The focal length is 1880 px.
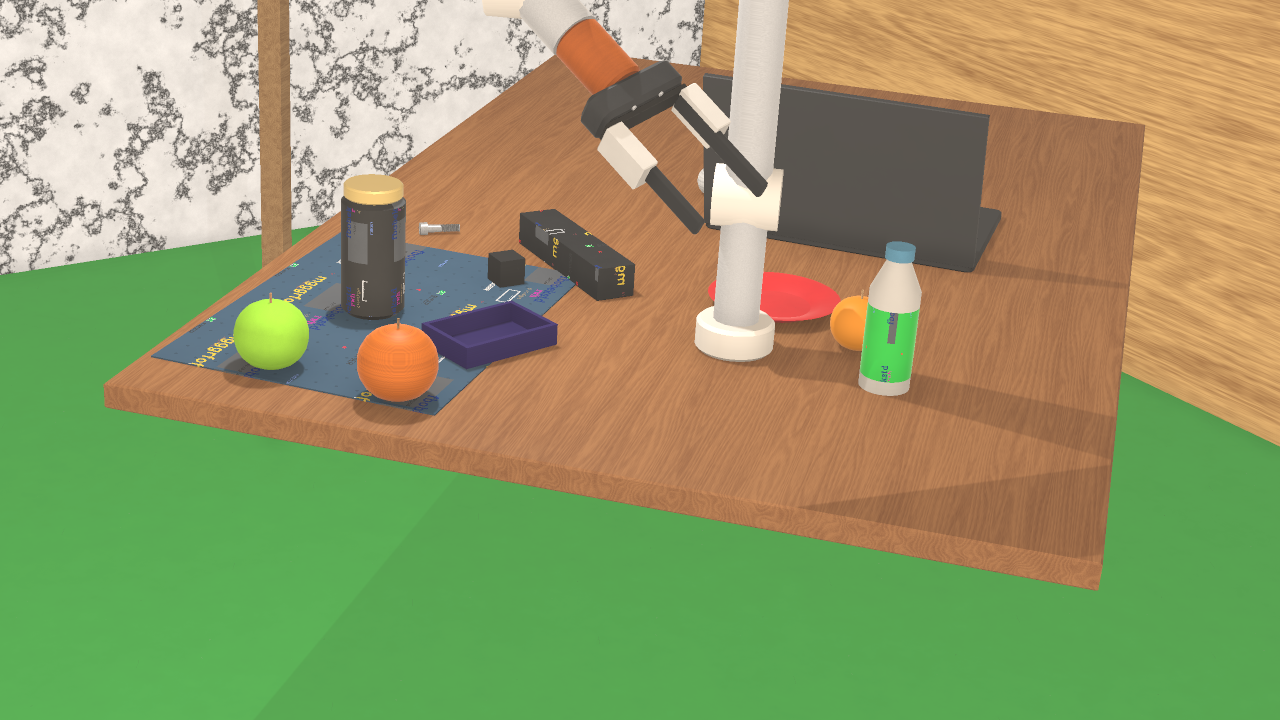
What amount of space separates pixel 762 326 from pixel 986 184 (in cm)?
75.9

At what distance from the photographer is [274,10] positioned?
3.464m

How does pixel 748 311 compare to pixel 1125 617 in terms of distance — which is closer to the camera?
pixel 748 311

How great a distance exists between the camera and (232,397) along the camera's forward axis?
1.856 m

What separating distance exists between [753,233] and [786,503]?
36.6cm

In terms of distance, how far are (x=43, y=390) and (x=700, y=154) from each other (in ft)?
6.140

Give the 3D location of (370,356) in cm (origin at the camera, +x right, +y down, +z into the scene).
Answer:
(-26.2, -0.3, 183.0)

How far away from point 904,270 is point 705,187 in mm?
506

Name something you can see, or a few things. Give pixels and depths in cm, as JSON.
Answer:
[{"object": "laptop", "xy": [874, 175], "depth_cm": 227.7}, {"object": "bottle", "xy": [891, 324], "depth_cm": 192.8}]

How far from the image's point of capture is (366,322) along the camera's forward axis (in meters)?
2.048

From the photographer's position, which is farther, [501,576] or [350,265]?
[501,576]

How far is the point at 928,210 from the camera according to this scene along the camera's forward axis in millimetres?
2282

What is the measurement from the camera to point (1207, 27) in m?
4.045

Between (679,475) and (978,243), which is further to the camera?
(978,243)

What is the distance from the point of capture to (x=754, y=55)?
6.192ft

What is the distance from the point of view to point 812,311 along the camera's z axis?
2147 millimetres

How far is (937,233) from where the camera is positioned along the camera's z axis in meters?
2.297

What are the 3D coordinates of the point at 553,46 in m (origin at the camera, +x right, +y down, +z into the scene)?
(-0.078, -0.284, 1.703)
